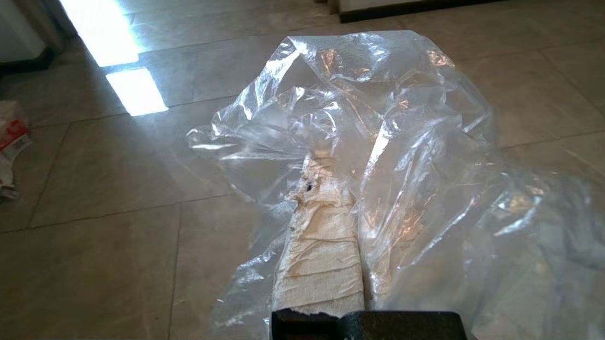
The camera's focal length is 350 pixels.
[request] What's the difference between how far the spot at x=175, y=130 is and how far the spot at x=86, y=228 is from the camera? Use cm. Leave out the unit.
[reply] 20.3
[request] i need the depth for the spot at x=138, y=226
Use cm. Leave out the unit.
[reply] 92.2
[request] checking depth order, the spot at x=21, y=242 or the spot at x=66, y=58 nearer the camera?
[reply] spot at x=21, y=242
